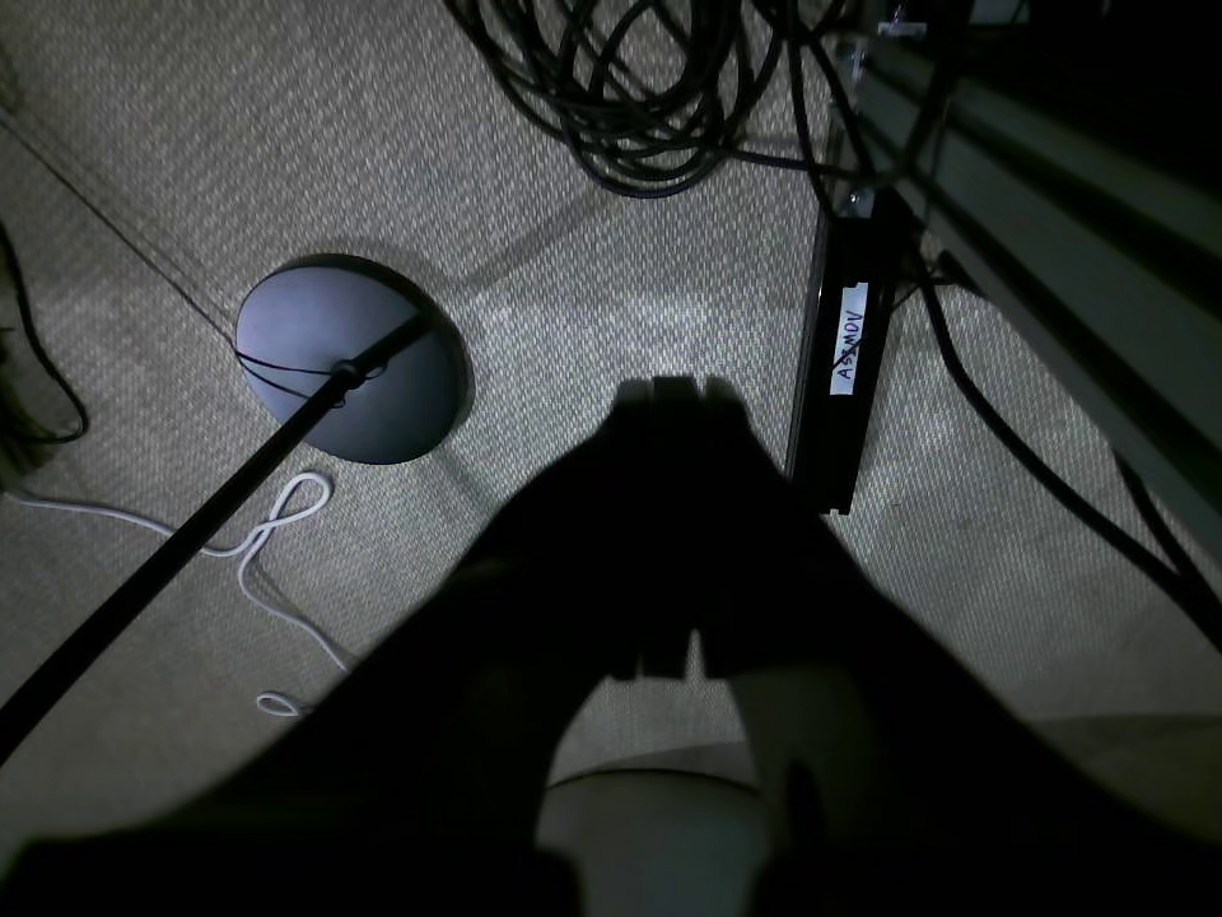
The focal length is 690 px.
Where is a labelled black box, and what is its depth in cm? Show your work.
Location: (847, 344)
Edges: (803, 346), (880, 362)
Apparent size = sqrt((880 - 803)^2 + (362 - 346)^2) = 79 px
Actual size: about 8.0 cm
Distance from the camera = focal length * actual size / apparent size = 690 * 8.0 / 79 = 69.9 cm
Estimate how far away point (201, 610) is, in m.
1.009
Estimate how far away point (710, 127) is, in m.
0.609
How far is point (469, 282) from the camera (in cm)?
71.6
